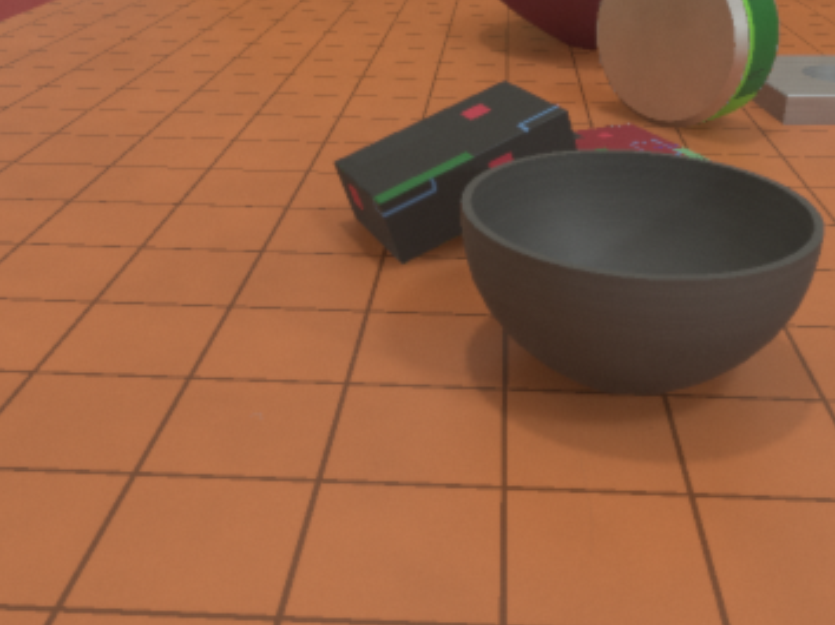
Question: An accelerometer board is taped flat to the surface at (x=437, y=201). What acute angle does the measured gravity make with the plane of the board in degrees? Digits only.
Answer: 0

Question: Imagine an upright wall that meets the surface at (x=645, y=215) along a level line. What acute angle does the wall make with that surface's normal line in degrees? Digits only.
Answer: 70

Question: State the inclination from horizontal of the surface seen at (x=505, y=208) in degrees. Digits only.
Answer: 80

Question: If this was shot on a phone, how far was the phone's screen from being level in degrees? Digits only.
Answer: 63

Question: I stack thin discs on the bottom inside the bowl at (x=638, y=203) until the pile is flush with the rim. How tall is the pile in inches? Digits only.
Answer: 1.6

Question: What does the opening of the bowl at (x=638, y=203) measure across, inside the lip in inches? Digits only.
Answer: 3.4

